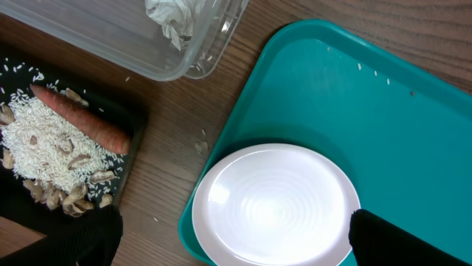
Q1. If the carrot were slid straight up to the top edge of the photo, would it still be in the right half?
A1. No

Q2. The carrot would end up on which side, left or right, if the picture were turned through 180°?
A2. Right

